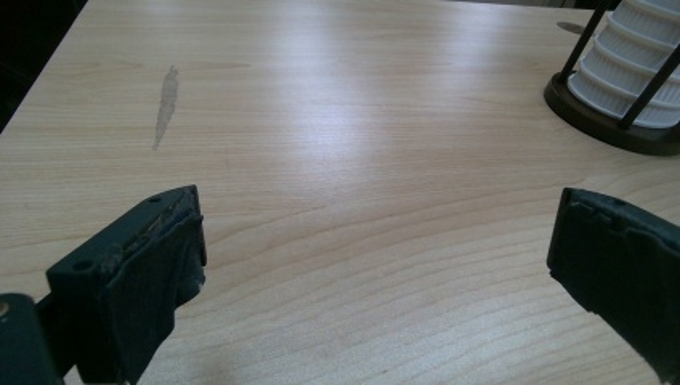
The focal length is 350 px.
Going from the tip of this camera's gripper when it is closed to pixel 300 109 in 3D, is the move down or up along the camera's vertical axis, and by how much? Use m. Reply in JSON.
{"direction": "up", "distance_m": 0.055}

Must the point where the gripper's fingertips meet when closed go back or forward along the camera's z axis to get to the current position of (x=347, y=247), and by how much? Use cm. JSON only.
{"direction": "forward", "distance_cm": 3.9}

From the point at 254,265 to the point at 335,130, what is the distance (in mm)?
104

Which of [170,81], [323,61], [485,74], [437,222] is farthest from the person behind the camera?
[485,74]

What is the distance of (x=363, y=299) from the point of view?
0.134m

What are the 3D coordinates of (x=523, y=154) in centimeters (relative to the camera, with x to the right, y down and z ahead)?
(11.7, -2.4, 22.1)

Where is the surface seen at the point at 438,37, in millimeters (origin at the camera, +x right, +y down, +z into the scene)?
(100, -158, 354)

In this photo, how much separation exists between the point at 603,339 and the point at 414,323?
7.6cm

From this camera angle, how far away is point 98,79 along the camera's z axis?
21.7cm

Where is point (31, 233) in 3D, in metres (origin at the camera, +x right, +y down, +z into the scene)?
(-0.121, 0.016, 0.135)

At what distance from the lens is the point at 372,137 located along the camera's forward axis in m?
0.212

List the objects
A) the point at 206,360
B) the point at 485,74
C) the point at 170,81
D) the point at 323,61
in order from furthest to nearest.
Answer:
1. the point at 485,74
2. the point at 323,61
3. the point at 170,81
4. the point at 206,360

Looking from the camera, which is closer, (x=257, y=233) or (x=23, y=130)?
(x=257, y=233)

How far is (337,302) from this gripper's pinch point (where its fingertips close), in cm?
4.5

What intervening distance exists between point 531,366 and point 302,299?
0.281ft

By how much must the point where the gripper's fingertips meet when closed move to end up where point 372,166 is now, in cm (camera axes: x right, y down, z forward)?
(0.8, -1.7, 8.0)

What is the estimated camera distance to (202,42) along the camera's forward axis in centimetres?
27.4

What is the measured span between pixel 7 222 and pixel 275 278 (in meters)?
0.109

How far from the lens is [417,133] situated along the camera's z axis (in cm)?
22.1

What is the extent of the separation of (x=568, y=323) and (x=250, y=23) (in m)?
0.322

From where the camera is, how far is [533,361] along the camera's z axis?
125 millimetres

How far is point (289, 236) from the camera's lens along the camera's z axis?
0.494 ft

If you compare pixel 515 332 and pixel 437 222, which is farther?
pixel 437 222

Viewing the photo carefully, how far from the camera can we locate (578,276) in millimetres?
82

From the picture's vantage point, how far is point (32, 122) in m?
0.181

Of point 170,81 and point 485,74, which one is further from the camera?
point 485,74

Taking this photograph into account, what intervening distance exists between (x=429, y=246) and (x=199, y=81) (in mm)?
183
